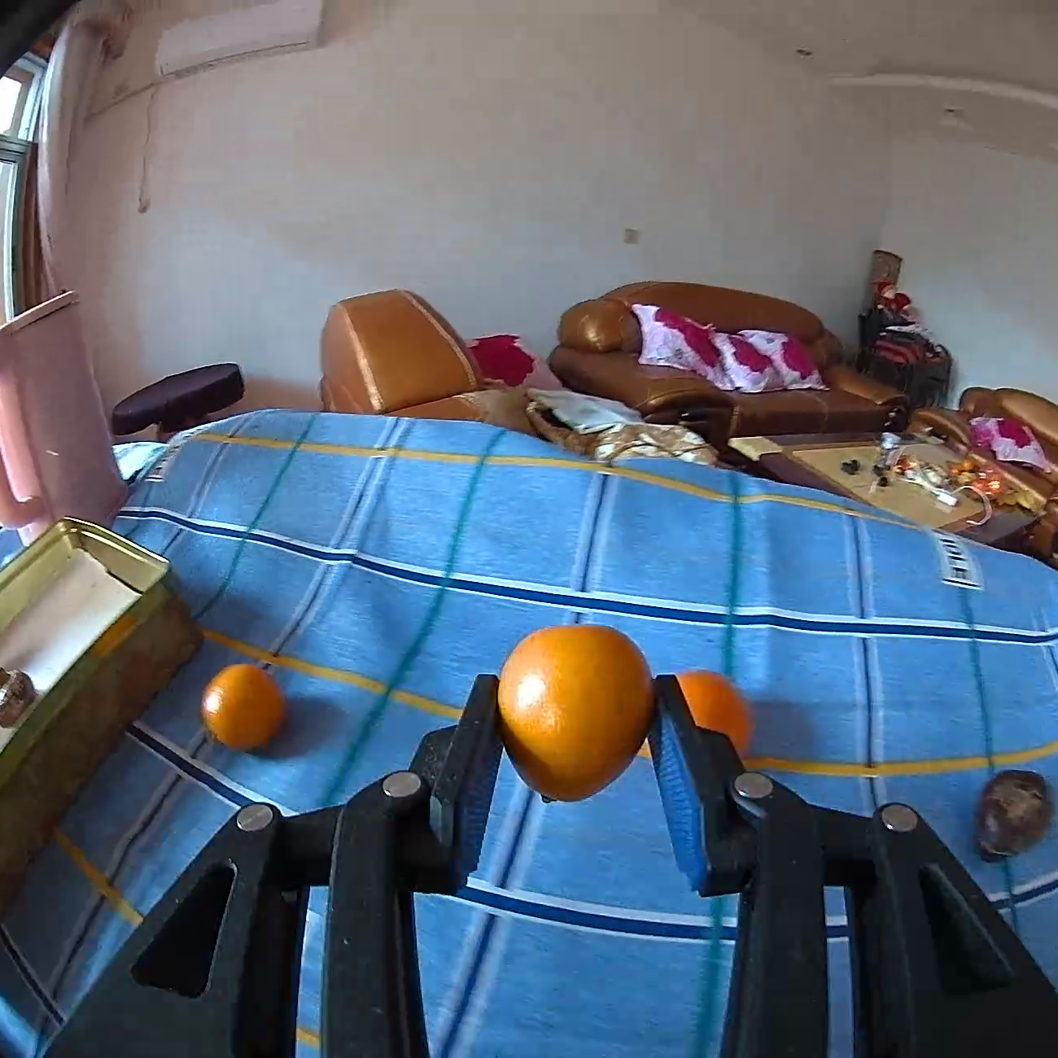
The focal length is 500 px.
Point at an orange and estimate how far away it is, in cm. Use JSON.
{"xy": [573, 684], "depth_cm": 9.8}
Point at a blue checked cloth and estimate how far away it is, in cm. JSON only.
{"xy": [378, 560], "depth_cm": 28.1}
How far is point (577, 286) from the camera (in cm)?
239.7
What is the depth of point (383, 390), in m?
1.055
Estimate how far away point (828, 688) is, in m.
0.220
